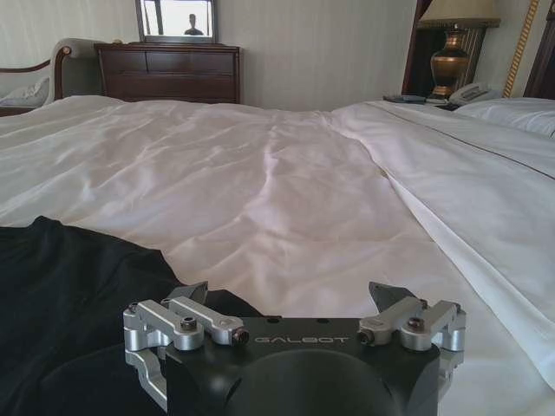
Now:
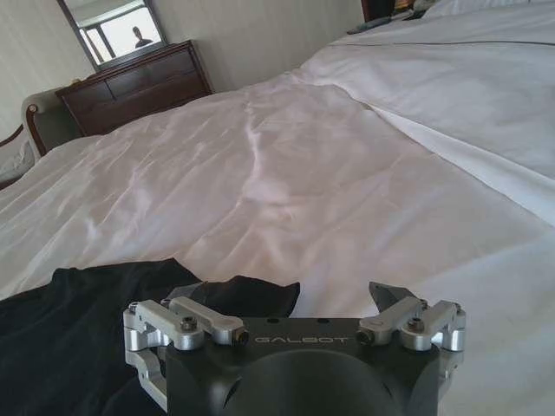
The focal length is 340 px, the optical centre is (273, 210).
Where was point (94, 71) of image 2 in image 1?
[138, 39]
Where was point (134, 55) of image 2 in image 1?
[181, 40]
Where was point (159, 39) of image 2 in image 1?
[210, 34]
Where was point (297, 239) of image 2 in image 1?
[285, 276]
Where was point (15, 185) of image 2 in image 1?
[22, 116]
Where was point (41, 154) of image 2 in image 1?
[56, 96]
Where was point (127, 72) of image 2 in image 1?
[169, 52]
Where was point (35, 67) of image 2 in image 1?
[85, 14]
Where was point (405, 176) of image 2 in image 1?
[402, 253]
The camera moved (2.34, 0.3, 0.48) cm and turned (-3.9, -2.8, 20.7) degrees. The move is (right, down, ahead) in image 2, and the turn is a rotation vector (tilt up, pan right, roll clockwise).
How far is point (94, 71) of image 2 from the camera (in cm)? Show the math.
In image 1: (138, 39)
Lens distortion: small
Corrected for the turn = (138, 39) rotated by (3.9, 2.8, -20.7) degrees = (97, 71)
Parallax in x = 97 - 94 = 3 px, too small to triangulate
Depth: about 301.1 cm
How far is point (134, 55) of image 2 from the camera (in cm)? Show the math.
In image 1: (181, 40)
Lens distortion: small
Corrected for the turn = (181, 40) rotated by (3.9, 2.8, -20.7) degrees = (137, 56)
Parallax in x = 137 - 134 = 3 px, too small to triangulate
Depth: about 298.9 cm
